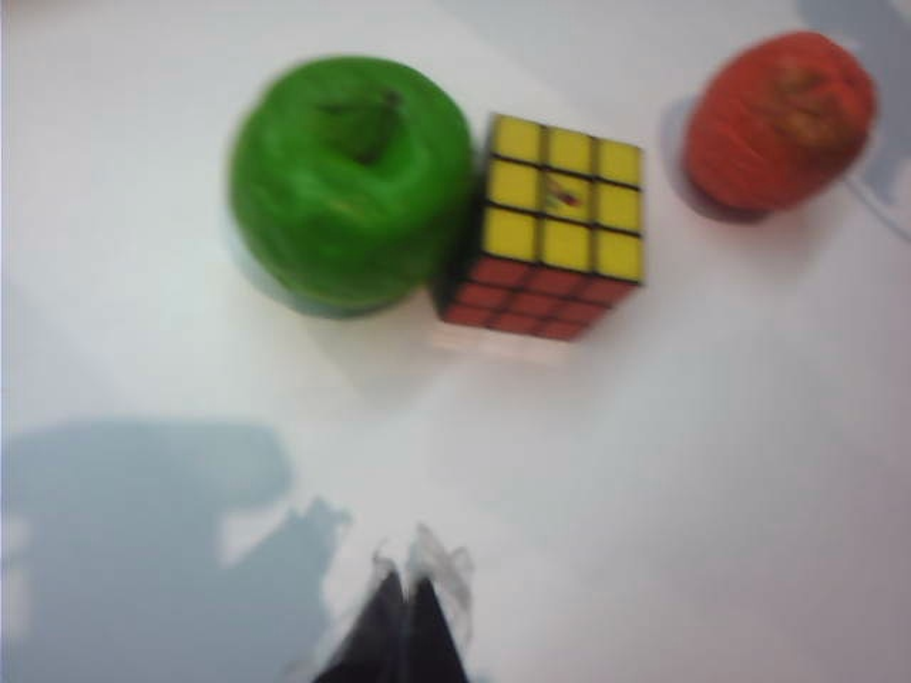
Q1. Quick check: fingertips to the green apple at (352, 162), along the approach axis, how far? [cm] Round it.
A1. 13

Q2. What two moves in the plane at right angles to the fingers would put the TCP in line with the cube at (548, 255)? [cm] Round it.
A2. 3 right; 0 up

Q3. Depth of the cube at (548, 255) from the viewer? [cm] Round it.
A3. 21

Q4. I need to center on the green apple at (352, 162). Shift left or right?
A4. left

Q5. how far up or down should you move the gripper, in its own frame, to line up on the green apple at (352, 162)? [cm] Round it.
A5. 3 up

